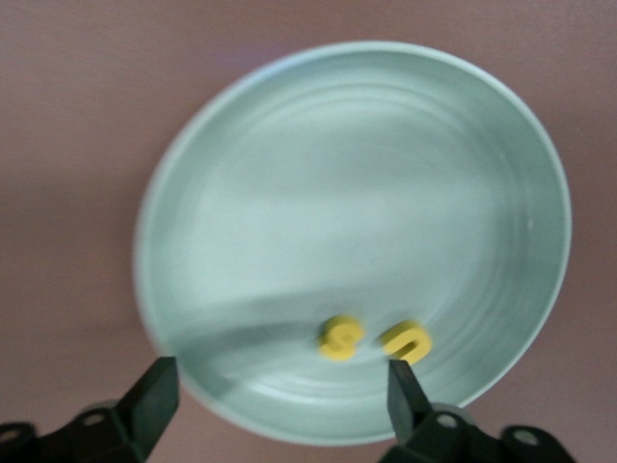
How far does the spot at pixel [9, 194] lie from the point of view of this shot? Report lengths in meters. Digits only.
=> 0.166
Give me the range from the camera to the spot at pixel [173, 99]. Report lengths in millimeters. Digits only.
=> 160
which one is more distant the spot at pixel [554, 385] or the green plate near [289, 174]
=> spot at pixel [554, 385]
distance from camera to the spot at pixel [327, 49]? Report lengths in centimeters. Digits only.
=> 13.2
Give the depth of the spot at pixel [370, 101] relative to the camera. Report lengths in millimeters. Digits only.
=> 159
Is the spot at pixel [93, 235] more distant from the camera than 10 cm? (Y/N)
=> Y
